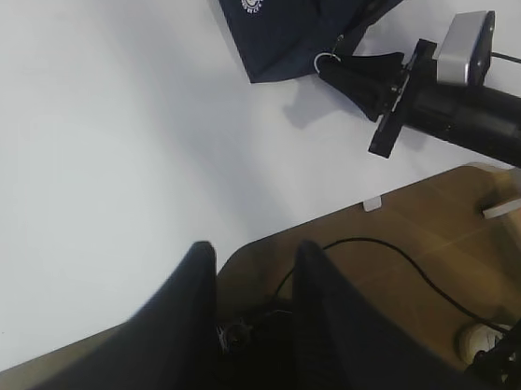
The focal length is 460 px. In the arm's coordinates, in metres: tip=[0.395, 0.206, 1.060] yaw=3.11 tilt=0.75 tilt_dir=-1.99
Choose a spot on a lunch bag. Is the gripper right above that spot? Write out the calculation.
Lunch bag: pixel (304, 1)
Spot straight below the gripper: (127, 292)
Error right in the picture ≈ 0.113 m
Error up in the picture ≈ 0.241 m
Picture right, in the arm's axes = (cos(yaw), sin(yaw)) = (cos(3.11), sin(3.11)) = (-1.000, 0.032)
Picture up, in the arm's axes = (-sin(yaw), cos(yaw)) = (-0.032, -1.000)
Move = error right × picture right + error up × picture up = 0.113 × (-1.000, 0.032) + 0.241 × (-0.032, -1.000) = (-0.121, -0.237) m
New position = tip + move = (0.395, 0.206) + (-0.121, -0.237) = (0.274, -0.031) m
Distance to move = √((-0.121)² + (-0.237)²) = 0.266 m
Lined up (within 0.02 m)? 0.266 ≥ 0.02, so no
